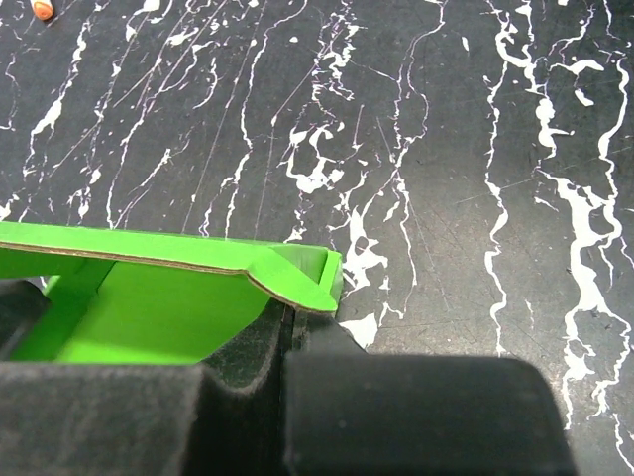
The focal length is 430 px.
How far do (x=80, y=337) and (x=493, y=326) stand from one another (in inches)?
7.15

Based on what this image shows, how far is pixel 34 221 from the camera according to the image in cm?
25.3

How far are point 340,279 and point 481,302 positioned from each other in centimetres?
6.2

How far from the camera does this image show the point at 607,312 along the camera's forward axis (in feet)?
0.569

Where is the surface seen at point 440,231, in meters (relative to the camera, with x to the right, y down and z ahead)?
(0.058, -0.003, 0.201)

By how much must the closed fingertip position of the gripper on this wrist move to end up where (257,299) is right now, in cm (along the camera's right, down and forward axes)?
(-2.0, 0.9, 4.7)

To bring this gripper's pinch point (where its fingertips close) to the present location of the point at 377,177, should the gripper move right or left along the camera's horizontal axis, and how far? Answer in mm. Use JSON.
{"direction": "right", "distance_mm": 38}

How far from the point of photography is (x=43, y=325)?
0.610 feet

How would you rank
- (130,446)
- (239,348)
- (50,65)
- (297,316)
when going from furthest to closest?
1. (50,65)
2. (297,316)
3. (239,348)
4. (130,446)

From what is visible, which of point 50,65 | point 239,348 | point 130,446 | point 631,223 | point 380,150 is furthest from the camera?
point 50,65

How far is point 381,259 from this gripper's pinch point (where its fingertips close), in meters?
0.065

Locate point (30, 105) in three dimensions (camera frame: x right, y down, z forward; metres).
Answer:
(-0.196, -0.090, 0.293)

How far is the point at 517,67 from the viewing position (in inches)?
8.94

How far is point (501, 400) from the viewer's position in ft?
0.102

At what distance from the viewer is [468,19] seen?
247 mm

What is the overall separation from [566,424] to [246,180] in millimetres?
183

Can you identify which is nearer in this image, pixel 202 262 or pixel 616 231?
pixel 202 262

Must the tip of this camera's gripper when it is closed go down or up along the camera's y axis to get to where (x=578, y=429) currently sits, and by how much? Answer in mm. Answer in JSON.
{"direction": "down", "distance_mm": 54}

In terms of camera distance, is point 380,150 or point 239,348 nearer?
point 239,348

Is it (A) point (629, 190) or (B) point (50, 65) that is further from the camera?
(B) point (50, 65)

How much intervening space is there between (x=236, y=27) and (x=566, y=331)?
0.849 feet

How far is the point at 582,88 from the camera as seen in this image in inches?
8.46

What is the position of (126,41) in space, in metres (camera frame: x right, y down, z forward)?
(-0.133, -0.137, 0.298)

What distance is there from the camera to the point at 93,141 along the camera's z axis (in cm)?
26.8

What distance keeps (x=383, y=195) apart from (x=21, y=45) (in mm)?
303

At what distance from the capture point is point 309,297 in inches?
4.49

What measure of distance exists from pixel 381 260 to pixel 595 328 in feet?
0.301
